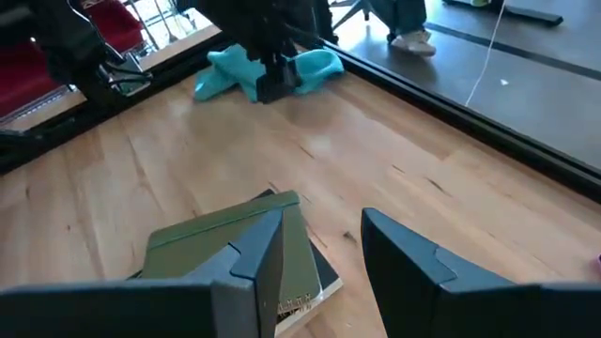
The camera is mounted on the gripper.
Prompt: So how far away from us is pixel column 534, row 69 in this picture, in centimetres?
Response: Maybe 158.4 centimetres.

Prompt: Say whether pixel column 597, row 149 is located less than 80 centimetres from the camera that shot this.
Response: no

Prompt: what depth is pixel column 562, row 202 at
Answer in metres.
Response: Pixel column 562, row 202 sits about 0.301 metres away.

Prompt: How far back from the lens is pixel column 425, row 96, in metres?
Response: I'd estimate 0.412 metres.

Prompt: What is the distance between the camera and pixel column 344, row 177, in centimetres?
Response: 37.4 centimetres.

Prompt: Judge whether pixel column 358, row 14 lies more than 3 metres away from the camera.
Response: no

